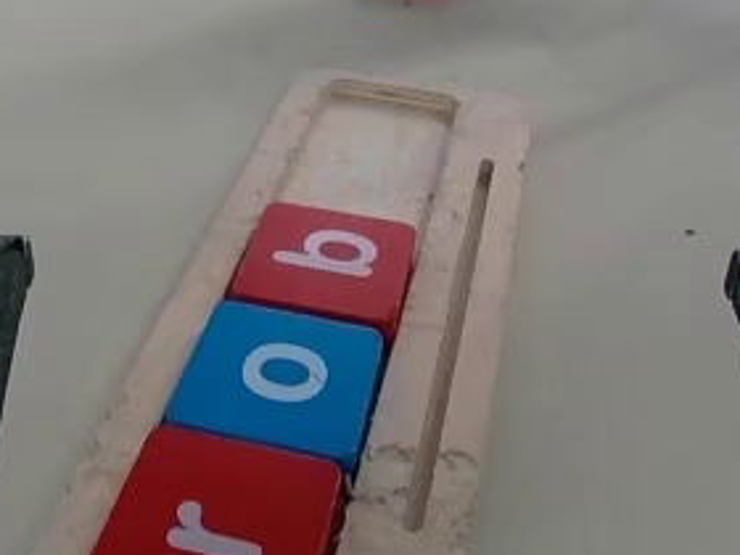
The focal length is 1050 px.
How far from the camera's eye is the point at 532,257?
9.88 inches

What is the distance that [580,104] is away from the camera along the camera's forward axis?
0.31 metres

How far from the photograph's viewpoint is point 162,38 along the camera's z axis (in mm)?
319

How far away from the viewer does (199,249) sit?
227mm

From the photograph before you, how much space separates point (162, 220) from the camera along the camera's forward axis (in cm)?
24.6

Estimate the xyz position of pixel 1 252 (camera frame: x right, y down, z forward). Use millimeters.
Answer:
(-34, -2, 94)

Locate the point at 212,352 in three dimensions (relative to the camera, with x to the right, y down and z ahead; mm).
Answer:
(-29, 14, 194)

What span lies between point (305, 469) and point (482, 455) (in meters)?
0.04

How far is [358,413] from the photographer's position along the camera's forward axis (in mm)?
185

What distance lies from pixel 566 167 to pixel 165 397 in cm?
13.9

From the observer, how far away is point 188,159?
26.7 cm

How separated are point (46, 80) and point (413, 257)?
13.1cm

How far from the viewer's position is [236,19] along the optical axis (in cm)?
33.3

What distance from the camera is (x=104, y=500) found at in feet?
0.55

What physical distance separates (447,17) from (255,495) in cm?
22.0

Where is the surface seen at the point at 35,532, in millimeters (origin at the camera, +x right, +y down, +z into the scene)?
(-55, 42, 172)
